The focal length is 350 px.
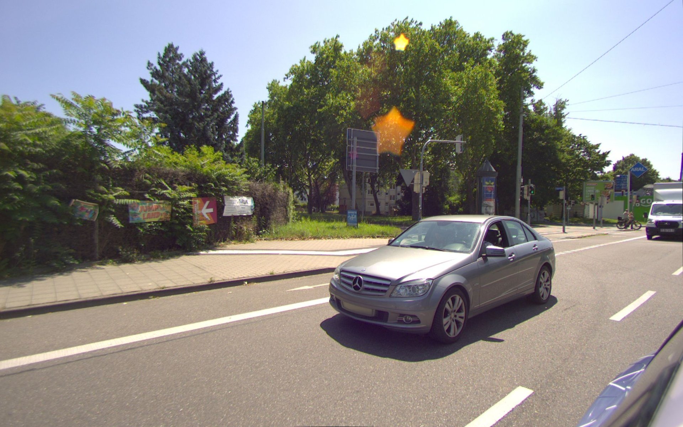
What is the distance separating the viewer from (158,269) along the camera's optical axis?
8.06m

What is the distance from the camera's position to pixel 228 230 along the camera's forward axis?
1274cm

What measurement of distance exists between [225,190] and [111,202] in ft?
12.9

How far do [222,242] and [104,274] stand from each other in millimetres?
4960

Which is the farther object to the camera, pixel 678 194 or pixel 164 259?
pixel 678 194

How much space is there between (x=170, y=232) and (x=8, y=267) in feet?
11.8

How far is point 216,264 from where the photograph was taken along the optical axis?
8812 mm

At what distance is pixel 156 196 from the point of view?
9.80 metres

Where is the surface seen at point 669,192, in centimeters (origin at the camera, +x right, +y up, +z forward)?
(2001, 97, 2126)

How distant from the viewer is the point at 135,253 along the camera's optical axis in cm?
879

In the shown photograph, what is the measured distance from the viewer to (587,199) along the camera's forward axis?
1868 inches

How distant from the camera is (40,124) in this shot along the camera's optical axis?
27.9 ft

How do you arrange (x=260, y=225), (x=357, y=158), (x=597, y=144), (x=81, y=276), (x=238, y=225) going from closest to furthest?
1. (x=81, y=276)
2. (x=238, y=225)
3. (x=260, y=225)
4. (x=357, y=158)
5. (x=597, y=144)

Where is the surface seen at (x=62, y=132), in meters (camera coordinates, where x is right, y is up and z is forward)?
(-6.87, 1.86, 8.82)

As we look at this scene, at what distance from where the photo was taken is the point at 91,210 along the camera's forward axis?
8169 mm

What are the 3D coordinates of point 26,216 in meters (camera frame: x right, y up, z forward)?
(-6.05, -0.13, 6.88)

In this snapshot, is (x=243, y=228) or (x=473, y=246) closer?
(x=473, y=246)

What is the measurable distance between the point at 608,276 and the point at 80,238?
12.6m

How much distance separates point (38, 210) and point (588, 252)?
53.8ft

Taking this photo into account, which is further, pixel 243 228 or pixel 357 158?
pixel 357 158

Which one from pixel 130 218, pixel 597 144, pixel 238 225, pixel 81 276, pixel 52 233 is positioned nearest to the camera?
pixel 81 276

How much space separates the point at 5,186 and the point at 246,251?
5.89m

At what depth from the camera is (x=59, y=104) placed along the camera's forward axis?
318 inches
